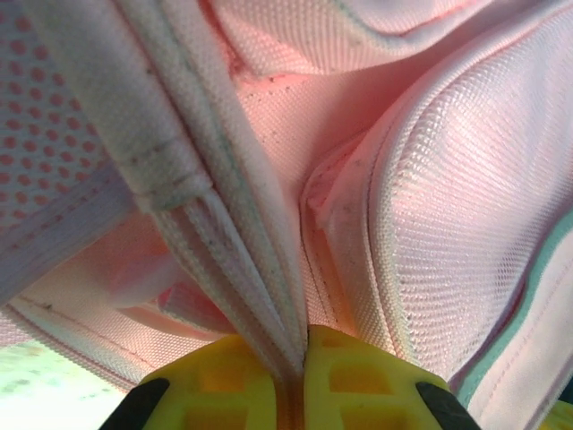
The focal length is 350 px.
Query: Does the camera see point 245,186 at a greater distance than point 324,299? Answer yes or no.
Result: No
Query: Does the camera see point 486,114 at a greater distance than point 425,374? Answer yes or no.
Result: Yes
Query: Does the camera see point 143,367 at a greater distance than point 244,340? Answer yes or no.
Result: Yes
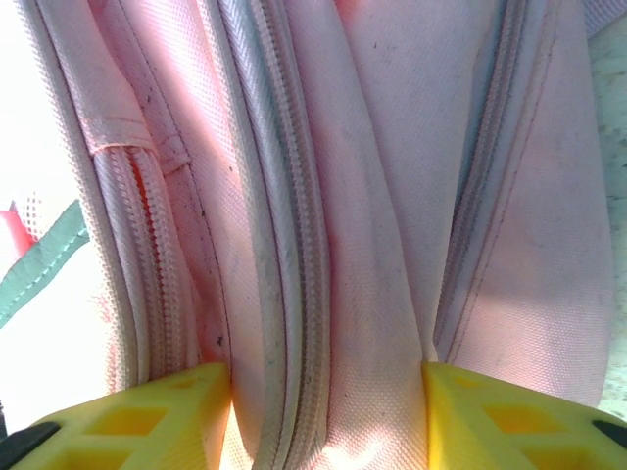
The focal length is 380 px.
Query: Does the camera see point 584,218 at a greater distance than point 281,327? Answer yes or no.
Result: Yes
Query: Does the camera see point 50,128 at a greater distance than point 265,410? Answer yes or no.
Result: No
